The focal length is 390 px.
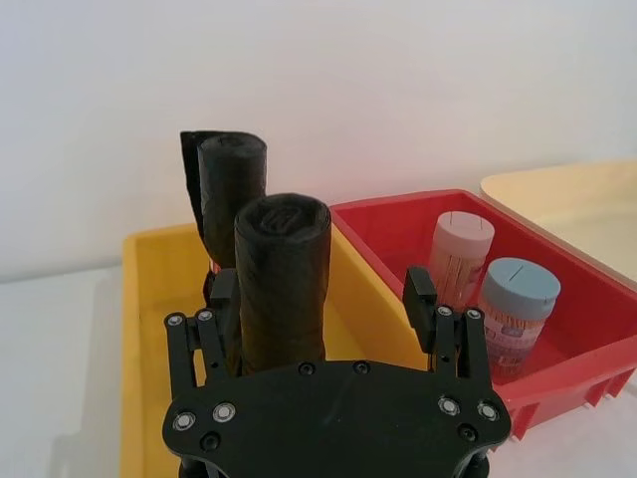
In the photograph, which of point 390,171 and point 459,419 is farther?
point 390,171

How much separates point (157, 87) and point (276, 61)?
0.116 metres

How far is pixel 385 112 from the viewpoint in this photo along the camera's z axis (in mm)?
445

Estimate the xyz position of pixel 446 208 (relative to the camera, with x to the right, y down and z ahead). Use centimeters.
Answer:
(16.2, -4.0, 49.2)

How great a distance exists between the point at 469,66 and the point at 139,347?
44.8 cm

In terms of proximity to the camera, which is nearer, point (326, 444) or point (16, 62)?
point (326, 444)

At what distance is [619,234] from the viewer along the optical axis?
60.2cm

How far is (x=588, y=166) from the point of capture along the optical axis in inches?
23.63

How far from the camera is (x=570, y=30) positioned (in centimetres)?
49.3

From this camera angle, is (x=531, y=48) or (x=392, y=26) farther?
(x=531, y=48)

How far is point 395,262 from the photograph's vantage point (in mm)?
477

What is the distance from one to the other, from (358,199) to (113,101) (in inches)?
11.43

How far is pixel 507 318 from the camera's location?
0.301 m

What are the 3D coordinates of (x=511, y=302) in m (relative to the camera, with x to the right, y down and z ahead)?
(0.147, 0.047, 0.295)

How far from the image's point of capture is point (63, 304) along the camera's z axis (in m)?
0.378

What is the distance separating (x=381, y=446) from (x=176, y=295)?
32.8 centimetres

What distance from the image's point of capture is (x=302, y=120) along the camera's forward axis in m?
0.426

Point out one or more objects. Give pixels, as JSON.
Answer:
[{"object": "bag", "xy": [284, 261]}, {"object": "slimmer roll", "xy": [231, 174]}]
